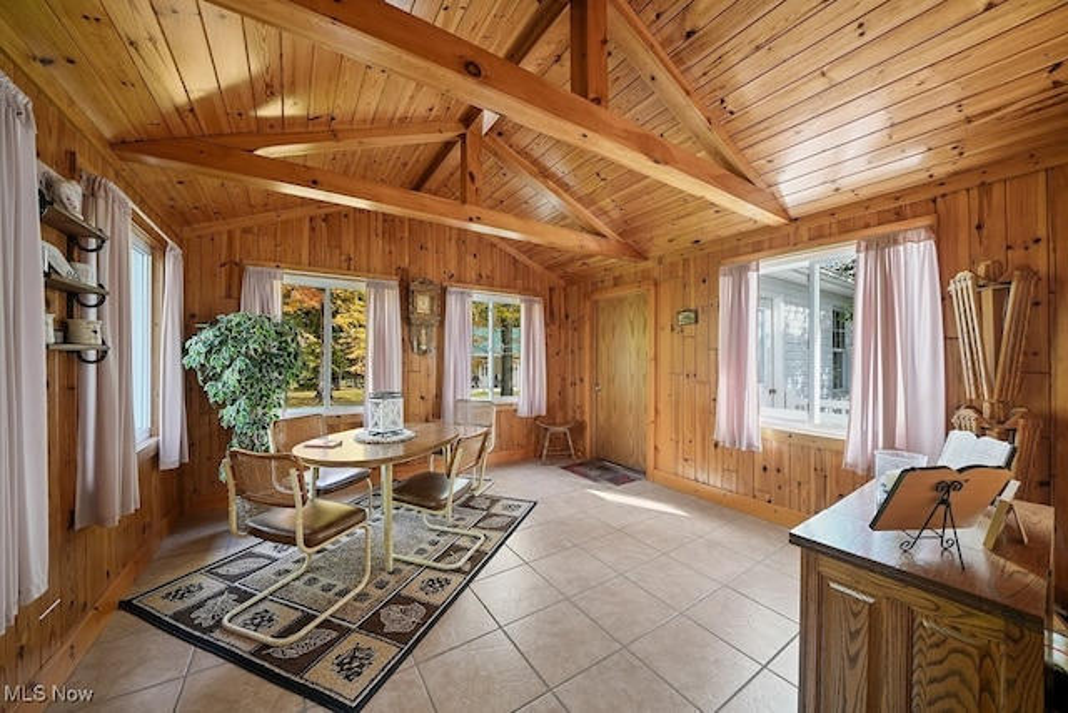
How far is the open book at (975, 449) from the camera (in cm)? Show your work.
Edges: (943, 446), (1010, 463)
Actual size ≈ 26.8 cm
Size in pixels = √((1010 − 943)² + (463 − 446)²) = 69 px
Focal length ≈ 410 px
Distance from the camera = focal length × actual size ÷ size in pixels = 410 × 26.8 ÷ 69 = 159.2 cm
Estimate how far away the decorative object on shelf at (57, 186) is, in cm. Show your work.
Edges: (39, 160), (82, 218)
Actual size ≈ 28.6 cm
Size in pixels = √((82 − 39)² + (218 − 160)²) = 72 px
Distance from the camera = focal length × actual size ÷ size in pixels = 410 × 28.6 ÷ 72 = 162.9 cm
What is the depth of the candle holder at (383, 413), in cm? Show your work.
Edges: (385, 390), (385, 435)
Actual size ≈ 31.5 cm
Size in pixels = 435 − 390 = 45 px
Distance from the camera = focal length × actual size ÷ size in pixels = 410 × 31.5 ÷ 45 = 287.0 cm
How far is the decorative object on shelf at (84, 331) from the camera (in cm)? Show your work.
Edges: (66, 331), (102, 331)
Actual size ≈ 15.7 cm
Size in pixels = 102 − 66 = 36 px
Distance from the camera = focal length × actual size ÷ size in pixels = 410 × 15.7 ÷ 36 = 178.8 cm
